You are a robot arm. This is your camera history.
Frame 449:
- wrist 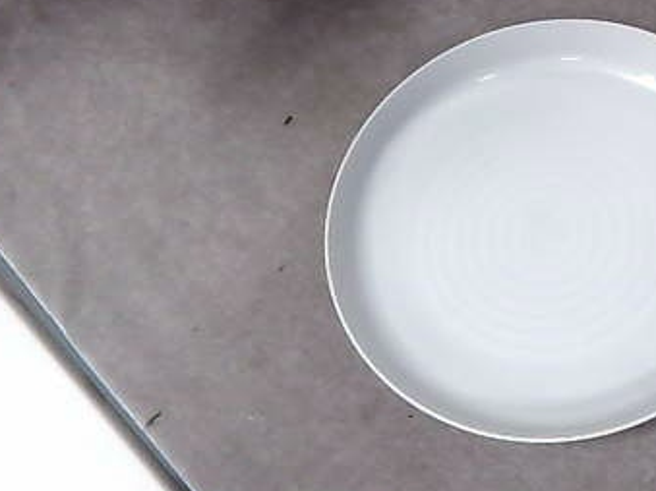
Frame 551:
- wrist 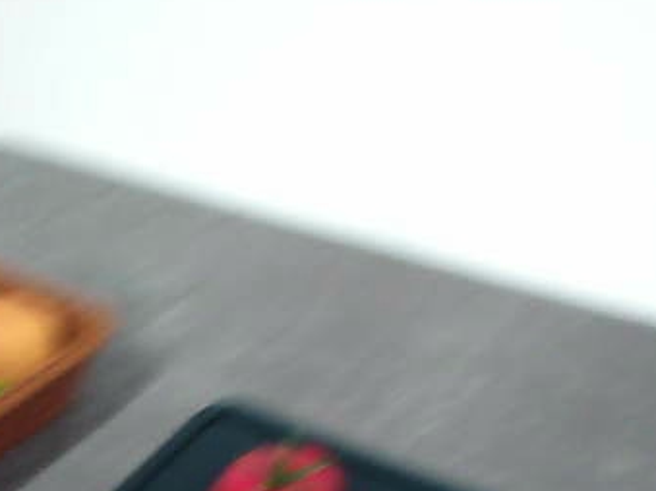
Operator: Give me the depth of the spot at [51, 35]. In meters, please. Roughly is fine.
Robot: 0.95 metres
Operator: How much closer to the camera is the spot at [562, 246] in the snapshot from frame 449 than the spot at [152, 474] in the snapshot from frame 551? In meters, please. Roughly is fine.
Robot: 0.22 metres
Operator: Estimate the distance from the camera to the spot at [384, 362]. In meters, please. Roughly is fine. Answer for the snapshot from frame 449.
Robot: 0.36 metres
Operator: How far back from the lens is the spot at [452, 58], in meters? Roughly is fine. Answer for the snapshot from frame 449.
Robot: 0.40 metres
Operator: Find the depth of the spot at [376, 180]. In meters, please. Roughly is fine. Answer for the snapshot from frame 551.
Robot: 0.83 metres
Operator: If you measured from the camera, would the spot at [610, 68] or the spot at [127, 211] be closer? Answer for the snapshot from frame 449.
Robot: the spot at [610, 68]
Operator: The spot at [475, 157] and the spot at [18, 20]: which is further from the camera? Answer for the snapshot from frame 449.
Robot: the spot at [18, 20]
